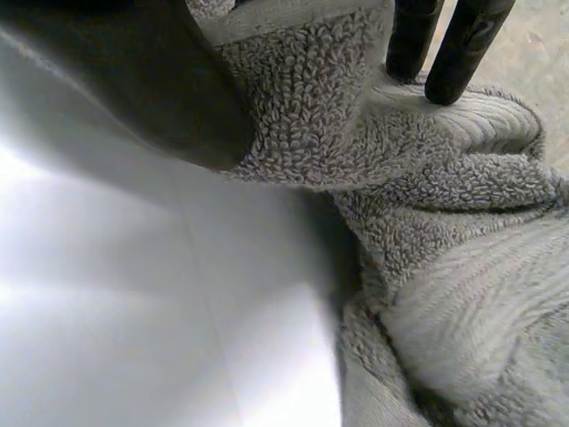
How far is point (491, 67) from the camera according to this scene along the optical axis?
63.8cm

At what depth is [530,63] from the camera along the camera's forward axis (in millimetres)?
598

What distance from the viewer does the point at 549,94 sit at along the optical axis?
0.578 metres

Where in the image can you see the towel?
(310, 58)

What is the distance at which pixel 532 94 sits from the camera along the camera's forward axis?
59.2cm

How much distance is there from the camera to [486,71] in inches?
25.29
